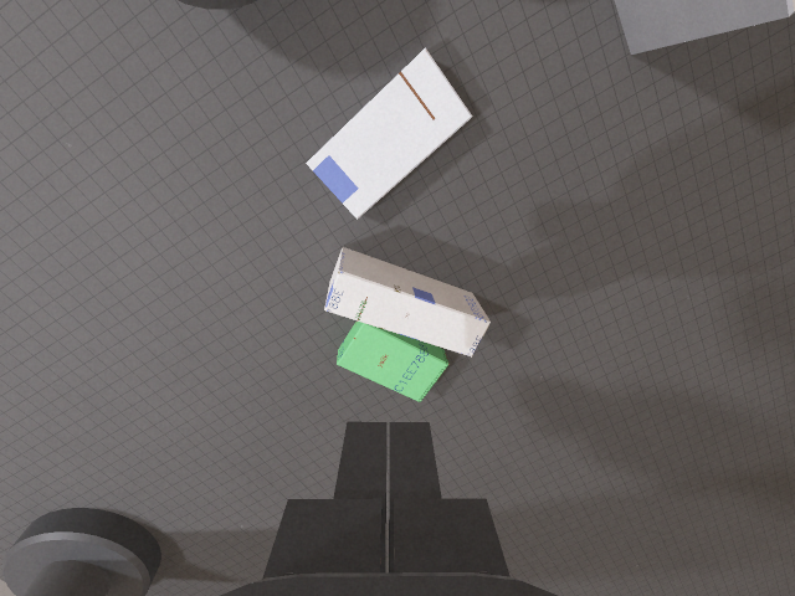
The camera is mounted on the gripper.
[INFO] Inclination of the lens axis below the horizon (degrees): 65
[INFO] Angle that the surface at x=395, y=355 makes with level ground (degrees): 0
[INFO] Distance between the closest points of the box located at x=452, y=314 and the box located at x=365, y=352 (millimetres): 9
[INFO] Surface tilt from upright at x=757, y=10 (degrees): 0
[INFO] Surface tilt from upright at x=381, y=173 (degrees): 90
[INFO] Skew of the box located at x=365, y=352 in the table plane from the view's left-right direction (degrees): 32
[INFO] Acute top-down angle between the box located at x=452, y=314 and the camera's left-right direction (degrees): 22
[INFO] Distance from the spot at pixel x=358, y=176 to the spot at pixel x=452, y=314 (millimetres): 76
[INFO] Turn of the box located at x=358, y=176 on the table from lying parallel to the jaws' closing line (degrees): 41
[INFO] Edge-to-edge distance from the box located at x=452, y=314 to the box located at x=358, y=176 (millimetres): 19
